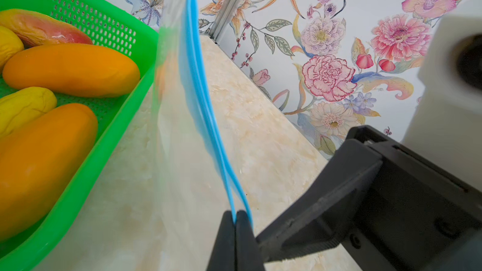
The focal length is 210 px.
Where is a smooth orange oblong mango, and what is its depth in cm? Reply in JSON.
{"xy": [78, 70], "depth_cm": 27.4}
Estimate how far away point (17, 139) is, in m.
0.19
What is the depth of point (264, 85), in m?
0.77
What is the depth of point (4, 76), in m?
0.25
